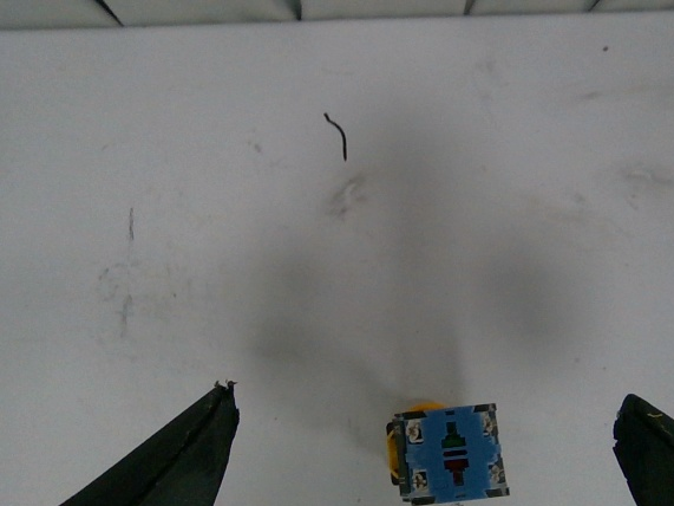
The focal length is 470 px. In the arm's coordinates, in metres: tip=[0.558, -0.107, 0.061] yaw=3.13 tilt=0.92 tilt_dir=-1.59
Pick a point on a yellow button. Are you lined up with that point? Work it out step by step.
Yellow button: pixel (456, 454)
Spot straight below the gripper: (399, 426)
Error right in the image ≈ 0.019 m
Error up in the image ≈ -0.010 m
Image right, in the arm's axes = (cos(yaw), sin(yaw)) = (cos(3.13), sin(3.13)) = (-1.000, 0.012)
Image up, in the arm's axes = (-sin(yaw), cos(yaw)) = (-0.012, -1.000)
Move = error right × image right + error up × image up = 0.019 × (-1.000, 0.012) + (-0.010) × (-0.012, -1.000) = (-0.019, 0.010) m
Target = tip + move = (0.558, -0.107) + (-0.019, 0.010) = (0.539, -0.097) m
Distance to move = √((-0.019)² + 0.010²) = 0.021 m
Lined up (within 0.02 m)? 0.021 ≥ 0.02, so no
